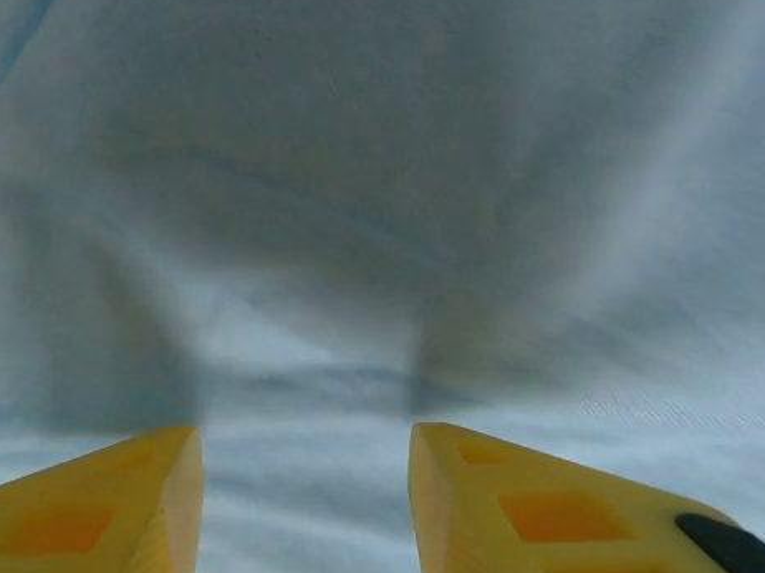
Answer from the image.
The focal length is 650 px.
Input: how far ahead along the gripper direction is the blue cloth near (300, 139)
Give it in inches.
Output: 0.5
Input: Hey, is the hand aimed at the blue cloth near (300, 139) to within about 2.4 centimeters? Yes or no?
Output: no
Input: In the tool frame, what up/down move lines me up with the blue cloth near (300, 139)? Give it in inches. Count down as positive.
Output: -1.7
